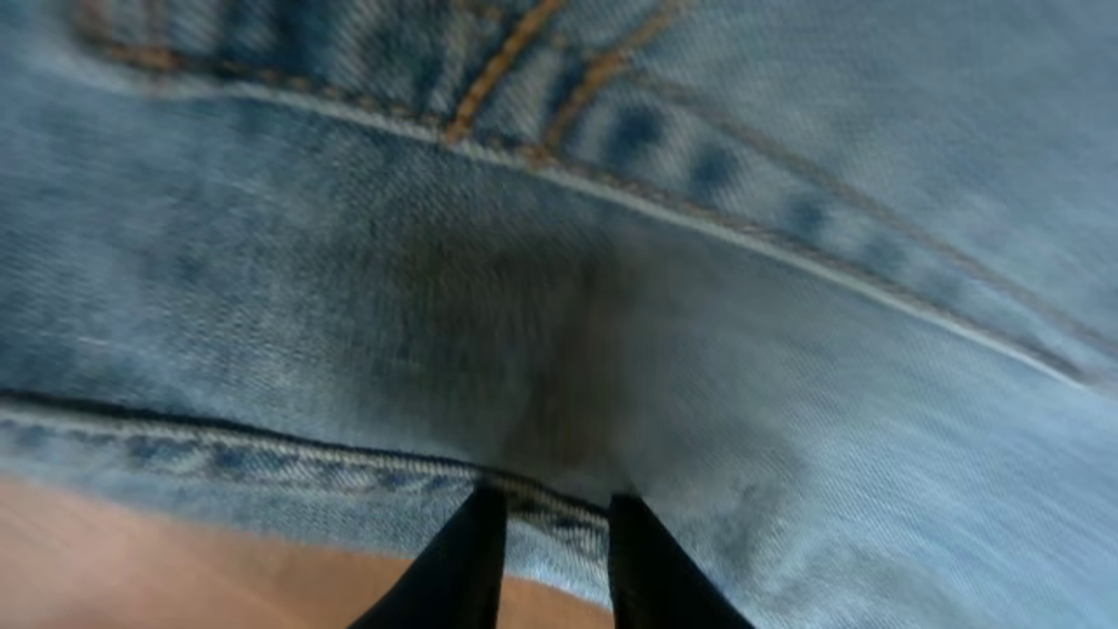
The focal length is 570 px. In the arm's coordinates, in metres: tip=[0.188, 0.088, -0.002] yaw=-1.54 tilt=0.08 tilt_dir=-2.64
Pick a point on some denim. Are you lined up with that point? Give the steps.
Denim: at (669, 250)
Where the gripper would land: (554, 475)
Gap right in the picture ~ 0.017 m
Gap up in the picture ~ 0.042 m
Picture right, in the arm's axes = (cos(yaw), sin(yaw)) = (cos(-1.54), sin(-1.54)) = (0.031, -1.000)
Picture up, in the arm's axes = (-sin(yaw), cos(yaw)) = (1.000, 0.031)
Move = gap right * picture right + gap up * picture up = 0.017 * (0.031, -1.000) + 0.042 * (1.000, 0.031) = (0.043, -0.016) m
New position = tip + move = (0.188, 0.088) + (0.043, -0.016) = (0.231, 0.072) m
Distance to move = sqrt(0.043**2 + (-0.016)**2) = 0.046 m
Lined up (within 0.02 m)? 0.046 >= 0.02, so no
